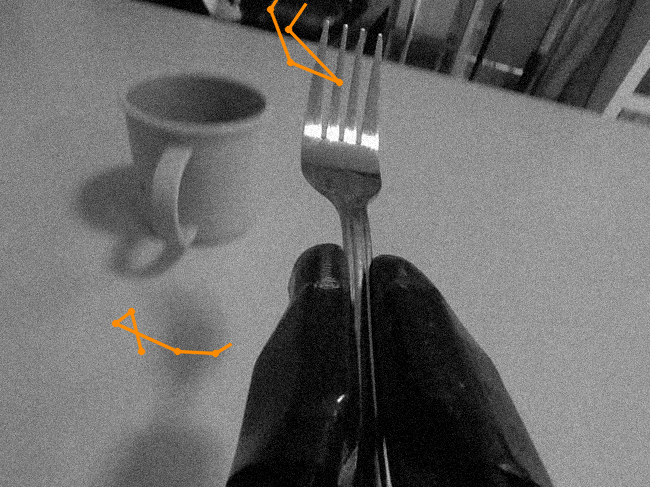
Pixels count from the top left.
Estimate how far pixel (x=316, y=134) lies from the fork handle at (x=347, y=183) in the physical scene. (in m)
0.02

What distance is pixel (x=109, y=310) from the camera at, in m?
0.19

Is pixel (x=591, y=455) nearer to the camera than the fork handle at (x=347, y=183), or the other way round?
fork handle at (x=347, y=183)

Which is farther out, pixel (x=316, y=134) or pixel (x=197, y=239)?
pixel (x=197, y=239)

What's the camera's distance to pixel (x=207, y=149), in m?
0.20

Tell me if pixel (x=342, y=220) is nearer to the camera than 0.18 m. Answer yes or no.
Yes

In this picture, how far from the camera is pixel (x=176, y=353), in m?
0.18

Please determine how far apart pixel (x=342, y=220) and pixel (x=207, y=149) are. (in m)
0.12

